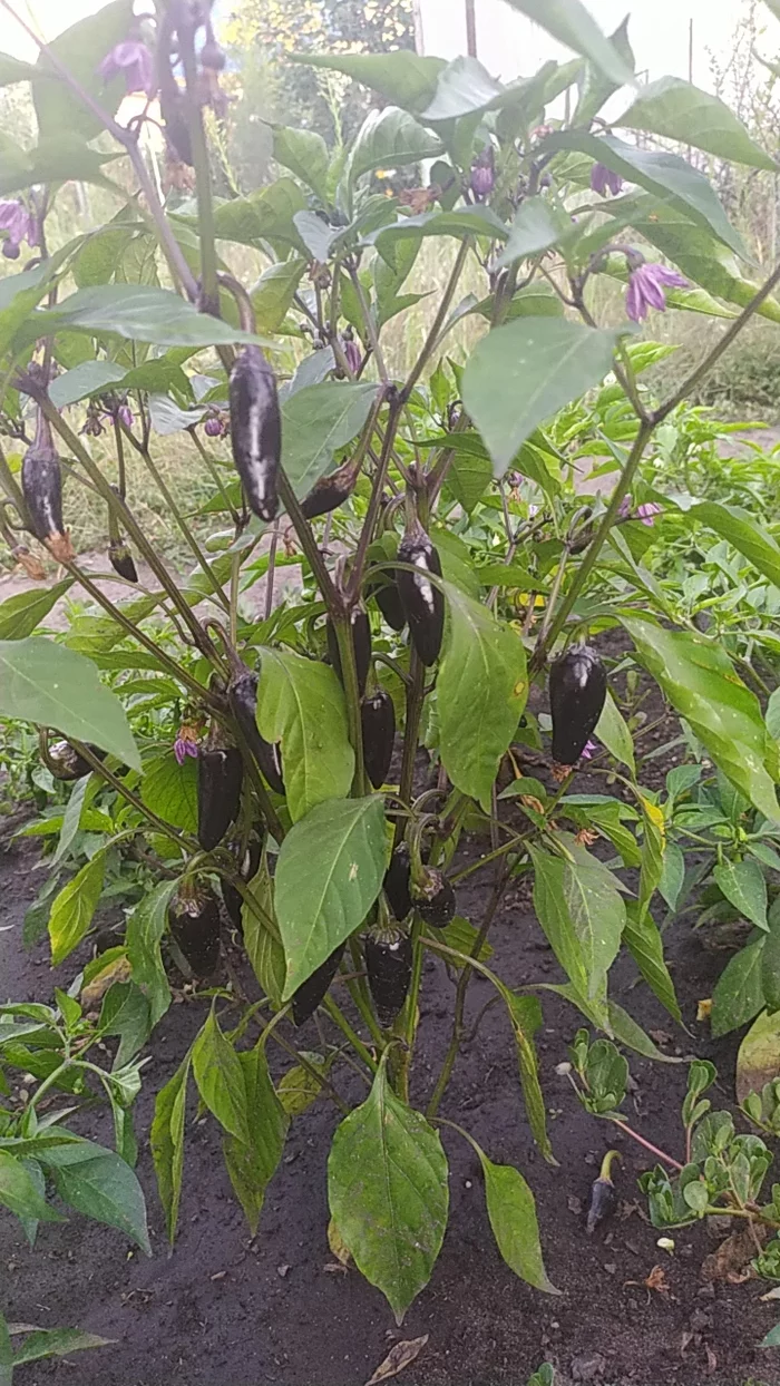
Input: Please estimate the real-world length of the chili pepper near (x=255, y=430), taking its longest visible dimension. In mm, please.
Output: 50
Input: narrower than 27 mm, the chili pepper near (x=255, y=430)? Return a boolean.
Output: True
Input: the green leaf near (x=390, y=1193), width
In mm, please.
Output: 48
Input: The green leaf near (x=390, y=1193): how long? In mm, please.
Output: 110
